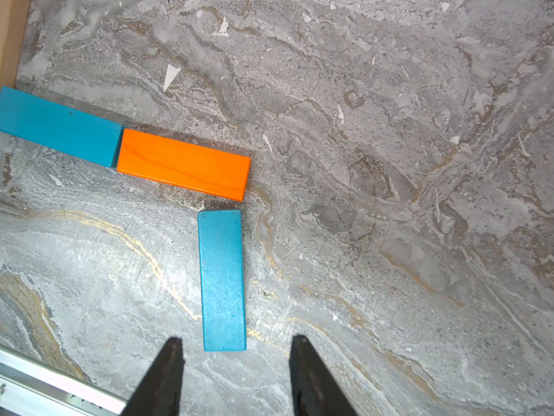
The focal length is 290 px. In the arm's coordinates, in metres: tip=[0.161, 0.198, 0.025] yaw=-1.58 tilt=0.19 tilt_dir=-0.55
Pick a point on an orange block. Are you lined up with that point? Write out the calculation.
Orange block: at (211, 171)
Where the gripper would land: (226, 221)
Offset right in the picture ~ -0.009 m
Offset up in the picture ~ 0.026 m
Picture right, in the arm's axes = (cos(yaw), sin(yaw)) = (cos(-1.58), sin(-1.58)) = (-0.009, -1.000)
Picture up, in the arm's axes = (-sin(yaw), cos(yaw)) = (1.000, -0.009)
Move = offset right * picture right + offset up * picture up = -0.009 * (-0.009, -1.000) + 0.026 * (1.000, -0.009) = (0.026, 0.009) m
Goal = tip + move = (0.161, 0.198) + (0.026, 0.009) = (0.187, 0.207) m
Distance to move = sqrt(0.026**2 + 0.009**2) = 0.028 m
Lined up (within 0.02 m)? 0.028 >= 0.02, so no
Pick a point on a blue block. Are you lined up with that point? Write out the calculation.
Blue block: at (66, 129)
Where the gripper would land: (226, 221)
Offset right in the picture ~ -0.112 m
Offset up in the picture ~ 0.050 m
Picture right, in the arm's axes = (cos(yaw), sin(yaw)) = (cos(-1.58), sin(-1.58)) = (-0.009, -1.000)
Picture up, in the arm's axes = (-sin(yaw), cos(yaw)) = (1.000, -0.009)
Move = offset right * picture right + offset up * picture up = -0.112 * (-0.009, -1.000) + 0.050 * (1.000, -0.009) = (0.051, 0.112) m
Goal = tip + move = (0.161, 0.198) + (0.051, 0.112) = (0.212, 0.310) m
Distance to move = sqrt(0.051**2 + 0.112**2) = 0.123 m
Lined up (within 0.02 m)? 0.123 >= 0.02, so no
